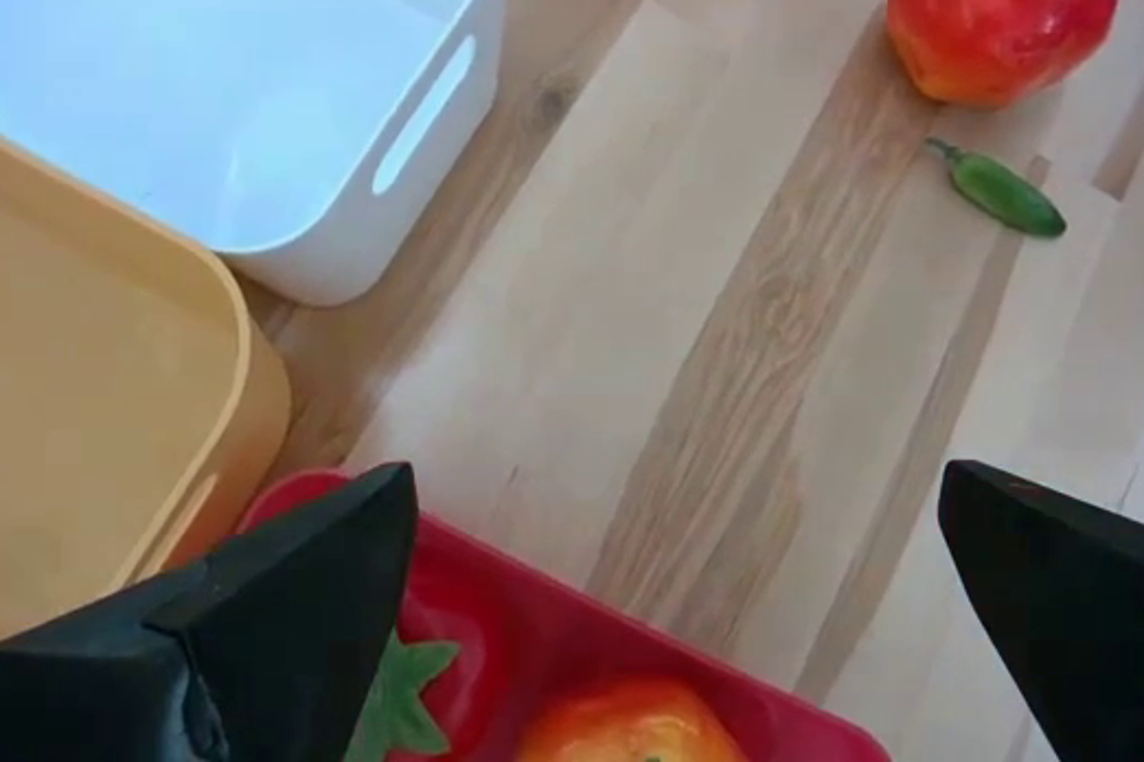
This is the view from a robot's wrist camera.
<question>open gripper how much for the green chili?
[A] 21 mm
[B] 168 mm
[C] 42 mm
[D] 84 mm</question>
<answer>A</answer>
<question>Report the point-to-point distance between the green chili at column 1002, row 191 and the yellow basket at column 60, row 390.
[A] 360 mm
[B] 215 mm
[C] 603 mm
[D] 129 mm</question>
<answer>A</answer>
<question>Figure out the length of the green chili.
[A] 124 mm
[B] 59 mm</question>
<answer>B</answer>
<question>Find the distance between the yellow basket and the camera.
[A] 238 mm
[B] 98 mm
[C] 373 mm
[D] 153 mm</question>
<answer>A</answer>
